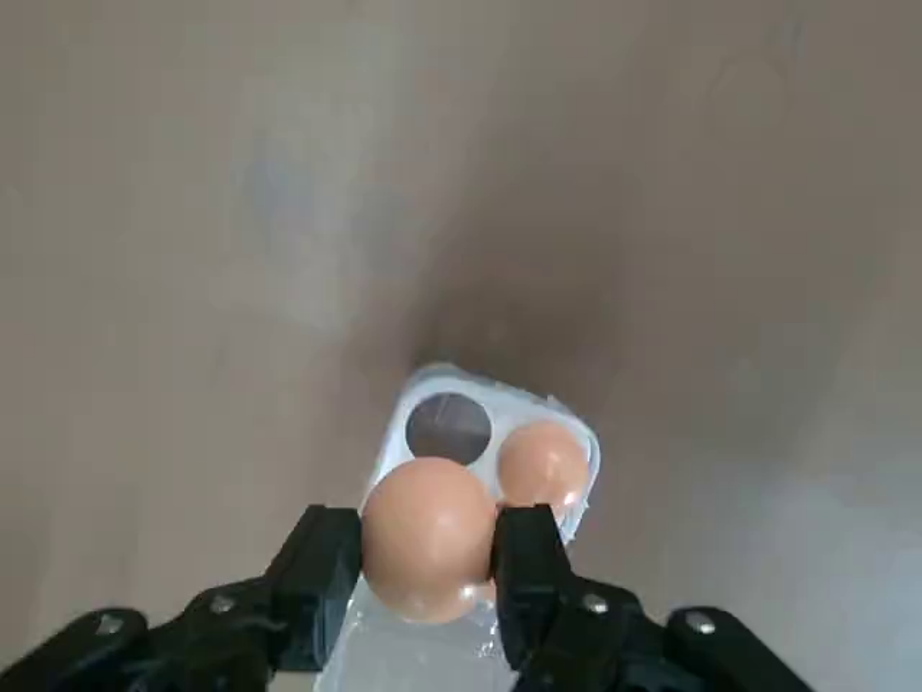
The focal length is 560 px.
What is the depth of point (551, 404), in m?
0.276
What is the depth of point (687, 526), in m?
0.319
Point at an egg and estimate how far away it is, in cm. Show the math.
Position in the image: (430, 511)
Opposite edges: (428, 457), (428, 622)
Apparent size = 622 - 457 = 165 px
Real size ~ 3.8 cm
Depth = focal length * real size / apparent size = 560 * 3.8 / 165 = 12.9 cm
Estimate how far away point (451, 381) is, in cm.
25.6
